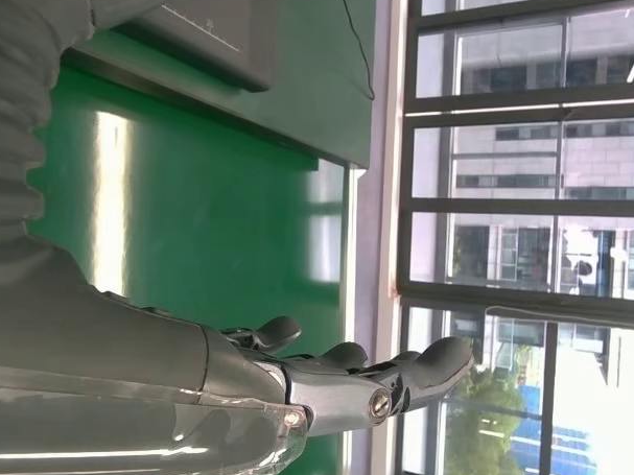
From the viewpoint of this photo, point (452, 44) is 2795 mm away.
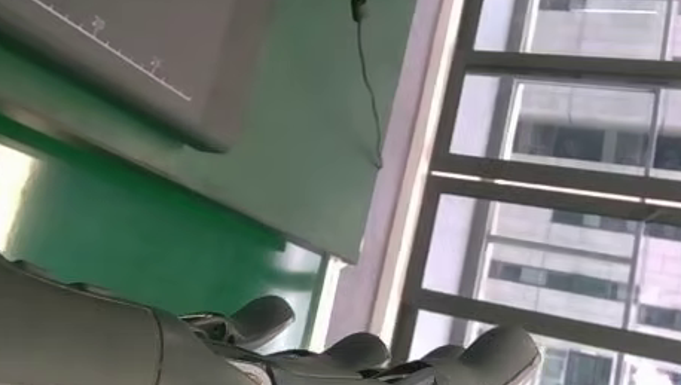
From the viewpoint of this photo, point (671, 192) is 2561 mm away.
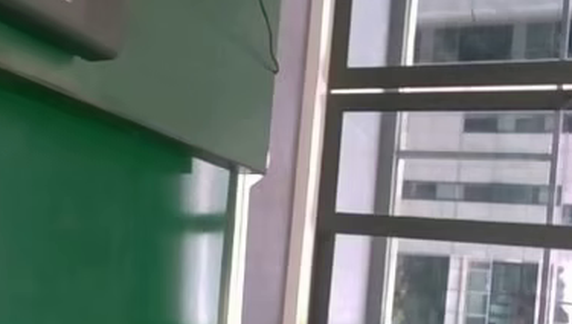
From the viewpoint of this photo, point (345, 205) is 2912 mm away.
